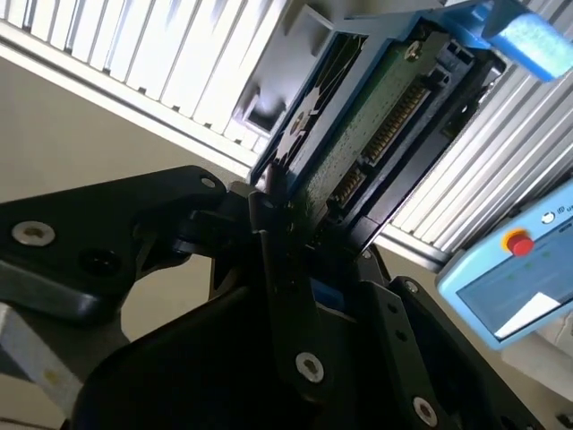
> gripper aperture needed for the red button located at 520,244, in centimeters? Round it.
~3 centimeters
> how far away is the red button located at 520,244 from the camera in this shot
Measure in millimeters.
~454 millimeters
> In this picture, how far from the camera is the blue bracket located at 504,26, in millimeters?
~81 millimeters
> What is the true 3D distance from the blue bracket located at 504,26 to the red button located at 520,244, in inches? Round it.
~18 inches
